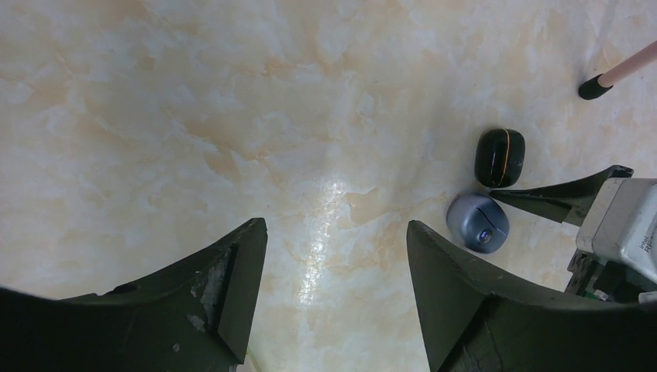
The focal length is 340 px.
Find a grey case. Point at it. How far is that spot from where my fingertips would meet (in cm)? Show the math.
Where the fingertips would meet: at (334, 229), depth ≈ 14.9 cm
Grey case: at (478, 221), depth ≈ 28.6 cm
Forward = object depth - fingertip depth = 28.6 - 14.9 = 13.7 cm
Right of the fingertips ≈ 12.4 cm
Down from the fingertips ≈ 1.1 cm
Total distance = √(forward² + right² + down²) = √(13.7² + 12.4² + 1.1²) = 18.5 cm
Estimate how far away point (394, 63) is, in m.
0.256
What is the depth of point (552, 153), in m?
0.347
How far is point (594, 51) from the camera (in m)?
0.342
